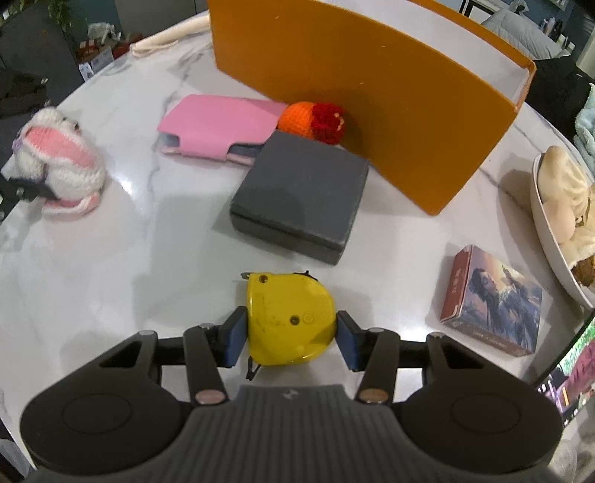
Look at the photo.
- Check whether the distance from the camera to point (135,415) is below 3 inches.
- yes
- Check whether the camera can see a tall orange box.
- yes
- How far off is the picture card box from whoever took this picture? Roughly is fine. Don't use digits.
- six inches
